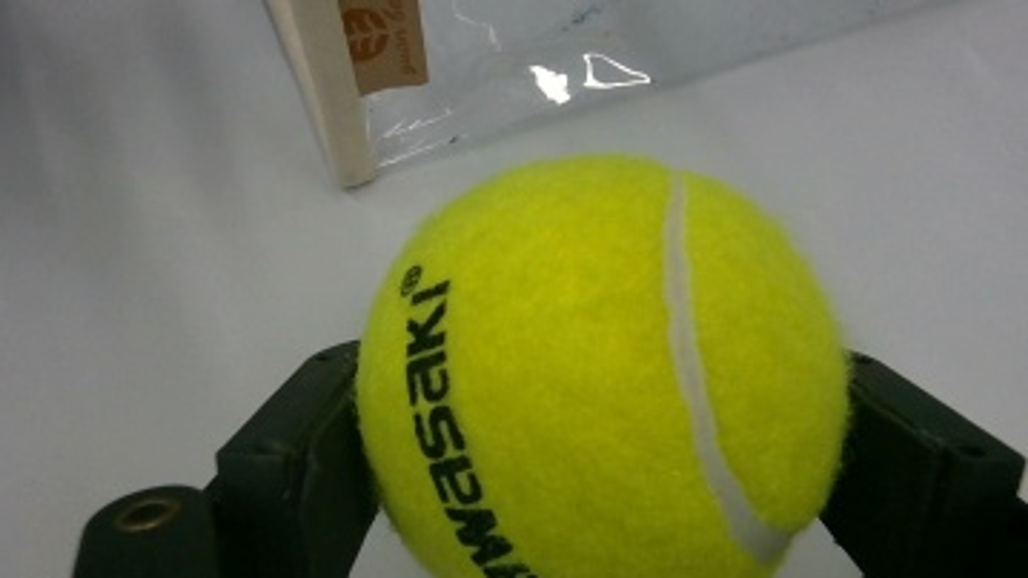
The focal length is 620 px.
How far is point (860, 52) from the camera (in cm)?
19.8
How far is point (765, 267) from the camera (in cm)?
6.4
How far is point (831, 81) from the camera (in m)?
0.194
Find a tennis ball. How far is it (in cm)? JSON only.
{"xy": [605, 359], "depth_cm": 5.8}
